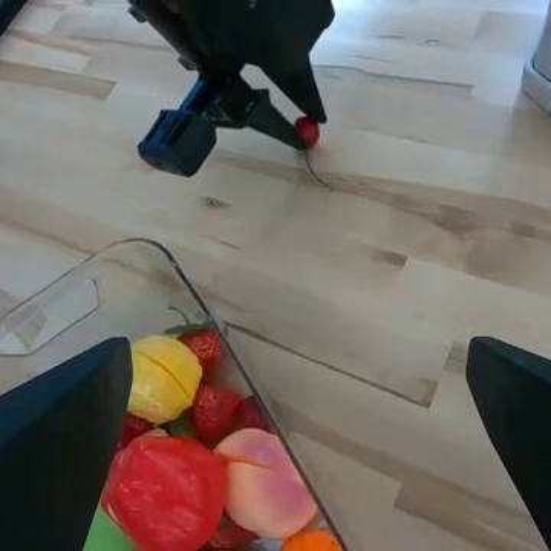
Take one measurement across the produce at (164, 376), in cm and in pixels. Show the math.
True span ≈ 4.9 cm
Edge pixels: (161, 423), (168, 336)
Span in the image = √((168 − 161)² + (423 − 336)²) = 87 px
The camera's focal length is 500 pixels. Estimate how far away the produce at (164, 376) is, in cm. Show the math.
Distance = focal length × true span ÷ span in the image = 500 × 4.9 ÷ 87 = 28.2 cm
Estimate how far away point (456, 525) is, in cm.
26.2
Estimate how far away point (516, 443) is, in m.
0.09
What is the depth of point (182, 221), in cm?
39.2
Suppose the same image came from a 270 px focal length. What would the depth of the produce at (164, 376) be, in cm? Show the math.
Distance = focal length × true span ÷ span in the image = 270 × 4.9 ÷ 87 = 15.2 cm
